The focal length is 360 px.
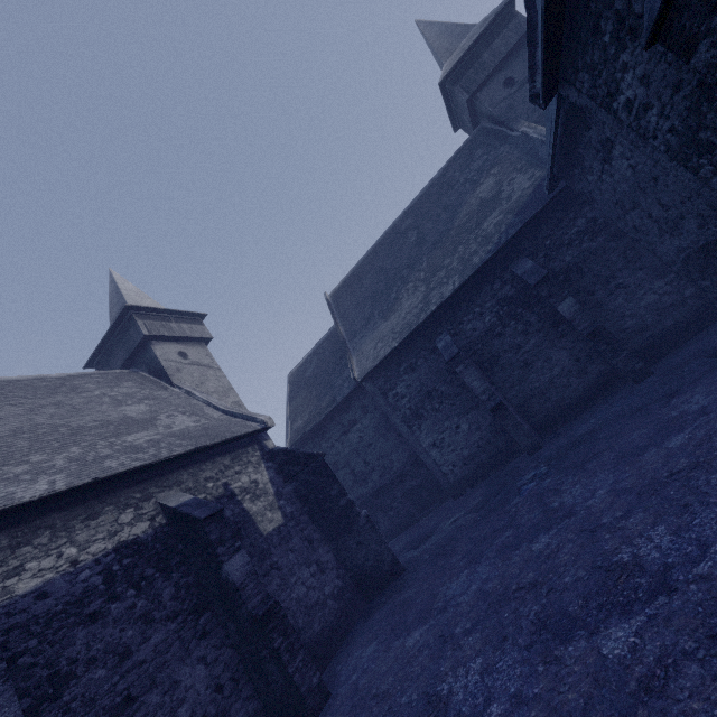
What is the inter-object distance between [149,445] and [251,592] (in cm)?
509

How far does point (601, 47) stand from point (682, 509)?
24.1 feet

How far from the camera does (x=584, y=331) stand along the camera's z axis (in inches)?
501

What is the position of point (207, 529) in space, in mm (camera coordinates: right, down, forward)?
(-3632, 4118, 8641)

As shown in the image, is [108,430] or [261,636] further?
[108,430]

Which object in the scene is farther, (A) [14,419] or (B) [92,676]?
(A) [14,419]

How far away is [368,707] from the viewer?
6.46 metres

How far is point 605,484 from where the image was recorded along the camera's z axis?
7516 mm

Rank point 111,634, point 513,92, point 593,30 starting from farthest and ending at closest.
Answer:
point 513,92, point 111,634, point 593,30

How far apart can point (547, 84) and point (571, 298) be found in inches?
301

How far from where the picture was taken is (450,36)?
18234mm

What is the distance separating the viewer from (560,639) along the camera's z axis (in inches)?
185

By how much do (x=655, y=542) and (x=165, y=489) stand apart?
10.6m

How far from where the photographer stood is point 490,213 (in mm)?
15883

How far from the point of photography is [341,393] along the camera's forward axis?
18.8m

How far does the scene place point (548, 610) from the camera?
5352 mm

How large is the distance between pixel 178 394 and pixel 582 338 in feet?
53.4

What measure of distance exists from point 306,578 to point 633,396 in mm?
11631

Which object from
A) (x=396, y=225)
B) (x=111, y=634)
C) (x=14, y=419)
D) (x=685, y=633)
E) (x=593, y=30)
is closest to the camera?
(x=685, y=633)

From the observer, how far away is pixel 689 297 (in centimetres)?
1228

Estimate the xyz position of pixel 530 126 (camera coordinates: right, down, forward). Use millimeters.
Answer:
(7585, -10253, 15812)

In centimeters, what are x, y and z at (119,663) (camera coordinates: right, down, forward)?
(-455, 581, 682)

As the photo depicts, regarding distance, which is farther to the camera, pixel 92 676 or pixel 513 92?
pixel 513 92
